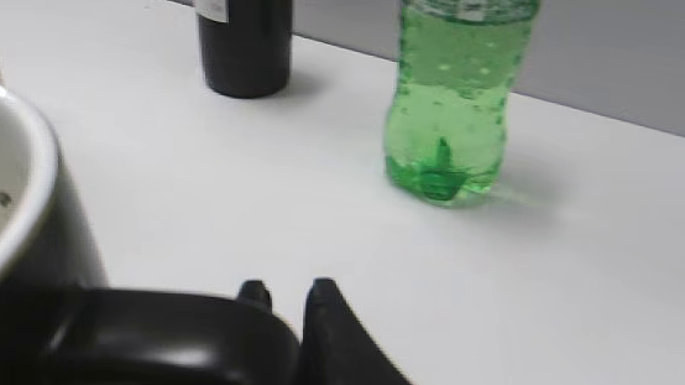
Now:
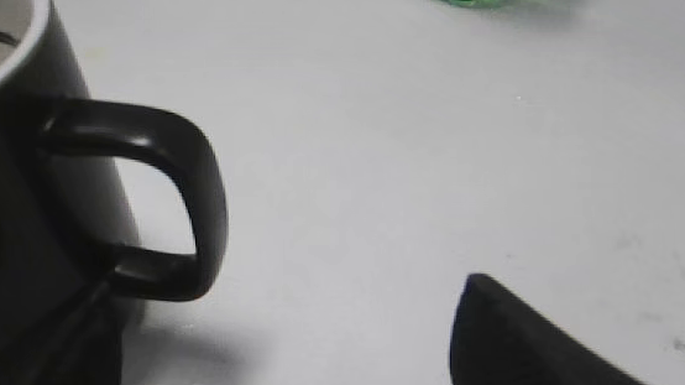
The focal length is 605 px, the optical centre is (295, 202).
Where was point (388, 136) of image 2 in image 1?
hidden
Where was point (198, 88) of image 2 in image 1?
hidden
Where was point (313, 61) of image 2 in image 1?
[287, 271]
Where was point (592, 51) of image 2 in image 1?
[571, 260]
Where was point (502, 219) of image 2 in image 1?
out of view
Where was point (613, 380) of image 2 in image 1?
on the gripper
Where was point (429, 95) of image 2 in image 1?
[405, 316]
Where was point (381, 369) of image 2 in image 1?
out of view
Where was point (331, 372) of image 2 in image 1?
out of view
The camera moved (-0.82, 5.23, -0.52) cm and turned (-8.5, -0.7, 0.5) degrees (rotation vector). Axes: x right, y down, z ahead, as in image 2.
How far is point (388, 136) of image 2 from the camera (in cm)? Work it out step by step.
In image 1: hidden, so can't triangulate
Depth by eye ≈ 22.9 cm
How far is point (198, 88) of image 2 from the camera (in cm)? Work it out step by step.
In image 1: hidden, so can't triangulate
Depth by eye ≈ 24.9 cm
